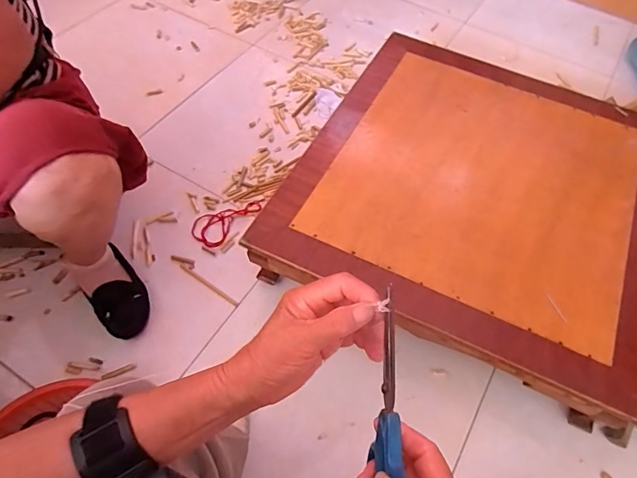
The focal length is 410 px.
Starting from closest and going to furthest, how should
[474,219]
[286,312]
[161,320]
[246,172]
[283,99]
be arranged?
[286,312]
[474,219]
[161,320]
[246,172]
[283,99]

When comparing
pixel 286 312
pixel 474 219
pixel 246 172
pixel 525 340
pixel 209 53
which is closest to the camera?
pixel 286 312

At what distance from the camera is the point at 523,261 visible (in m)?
0.656

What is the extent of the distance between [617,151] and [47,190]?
938mm

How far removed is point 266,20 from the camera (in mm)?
1307

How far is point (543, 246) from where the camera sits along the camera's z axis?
2.188 feet

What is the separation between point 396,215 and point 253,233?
0.826 feet

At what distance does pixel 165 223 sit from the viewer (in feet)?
3.059

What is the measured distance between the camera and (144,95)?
3.761 ft

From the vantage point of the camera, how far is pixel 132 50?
4.007 feet

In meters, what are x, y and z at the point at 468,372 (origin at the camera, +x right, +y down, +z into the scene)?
(0.277, 0.245, 0.729)

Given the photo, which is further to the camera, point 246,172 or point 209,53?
point 209,53

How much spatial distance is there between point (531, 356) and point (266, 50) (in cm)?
107.7

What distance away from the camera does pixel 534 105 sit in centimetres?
82.3

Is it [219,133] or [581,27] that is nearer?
[219,133]

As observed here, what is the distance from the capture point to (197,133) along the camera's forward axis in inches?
42.54

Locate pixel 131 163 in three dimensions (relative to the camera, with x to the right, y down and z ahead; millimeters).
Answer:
(-271, -111, 639)

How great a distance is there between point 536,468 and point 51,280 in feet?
3.188

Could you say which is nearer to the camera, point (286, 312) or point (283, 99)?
point (286, 312)

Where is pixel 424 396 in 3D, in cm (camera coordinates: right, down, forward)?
(19.3, 28.6, 72.5)

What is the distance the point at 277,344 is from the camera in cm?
29.6

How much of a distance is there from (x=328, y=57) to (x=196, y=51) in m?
0.388

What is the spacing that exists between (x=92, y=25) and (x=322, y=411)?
4.175 feet
